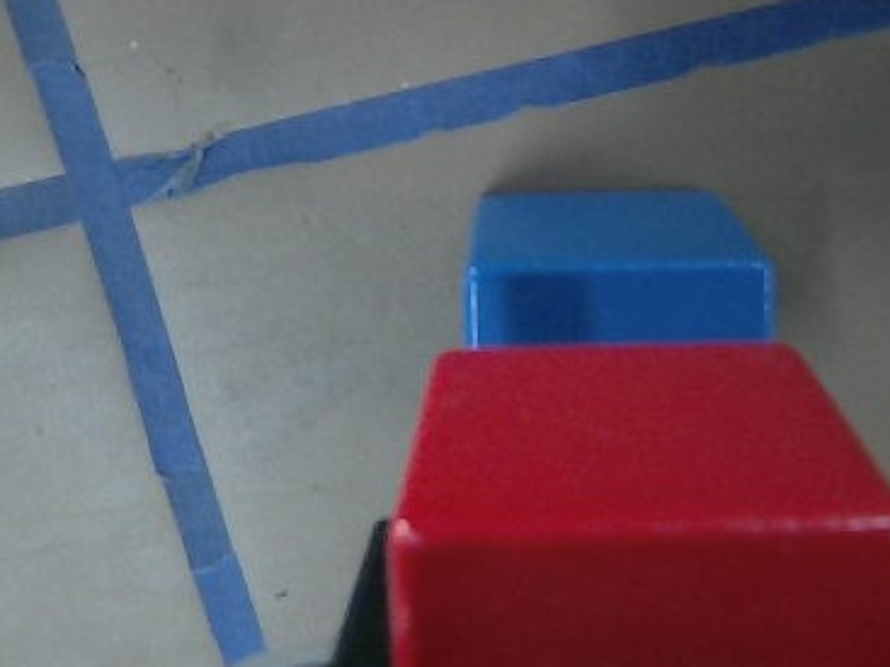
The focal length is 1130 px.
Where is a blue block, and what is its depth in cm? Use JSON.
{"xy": [617, 270], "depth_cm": 17.6}
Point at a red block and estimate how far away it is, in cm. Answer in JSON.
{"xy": [641, 561], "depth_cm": 11.7}
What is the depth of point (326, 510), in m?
0.237
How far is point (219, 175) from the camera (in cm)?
22.2
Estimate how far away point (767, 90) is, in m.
0.219
